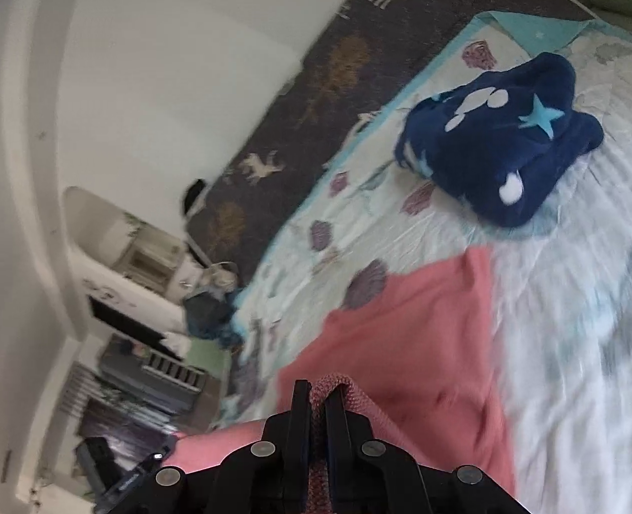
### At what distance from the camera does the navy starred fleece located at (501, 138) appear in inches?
9.4 inches

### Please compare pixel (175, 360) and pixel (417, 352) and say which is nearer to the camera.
Pixel (417, 352)

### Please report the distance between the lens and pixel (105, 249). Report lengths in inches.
128.8 inches

